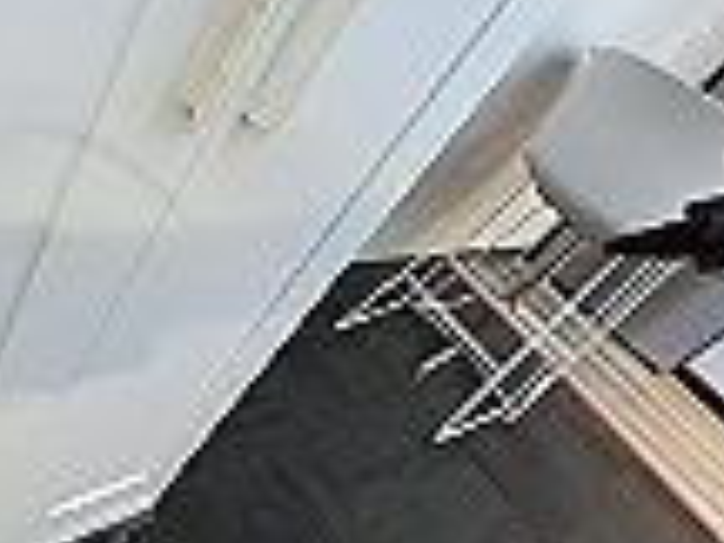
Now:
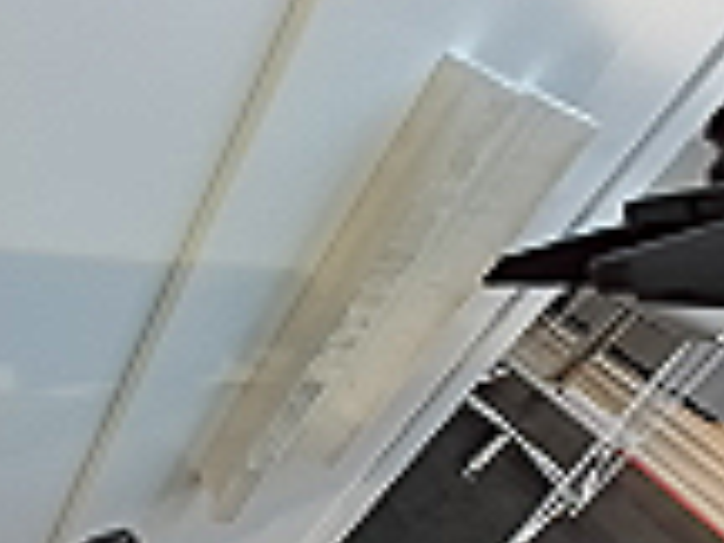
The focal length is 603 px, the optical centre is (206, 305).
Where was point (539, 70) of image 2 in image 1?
out of view
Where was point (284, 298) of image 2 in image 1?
out of view
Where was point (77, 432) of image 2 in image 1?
[118, 12]
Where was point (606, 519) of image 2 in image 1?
[537, 429]
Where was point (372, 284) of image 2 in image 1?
out of view
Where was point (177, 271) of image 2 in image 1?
out of view
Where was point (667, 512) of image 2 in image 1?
[592, 432]
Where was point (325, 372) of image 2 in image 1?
[266, 0]
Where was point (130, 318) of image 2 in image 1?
out of view
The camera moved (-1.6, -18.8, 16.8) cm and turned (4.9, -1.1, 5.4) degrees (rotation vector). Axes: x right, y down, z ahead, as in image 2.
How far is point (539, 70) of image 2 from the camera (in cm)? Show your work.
Match in image 1: out of view, so can't triangulate
Depth by eye ≈ 23.8 cm
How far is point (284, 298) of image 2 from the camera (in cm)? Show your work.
Match in image 1: out of view, so can't triangulate
Depth by eye ≈ 23.1 cm
